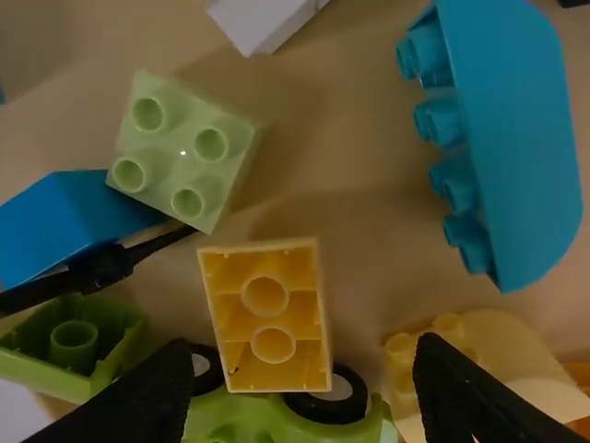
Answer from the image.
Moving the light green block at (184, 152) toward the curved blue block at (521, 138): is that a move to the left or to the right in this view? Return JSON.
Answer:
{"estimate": "right"}
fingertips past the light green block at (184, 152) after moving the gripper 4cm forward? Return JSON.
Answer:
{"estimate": true}
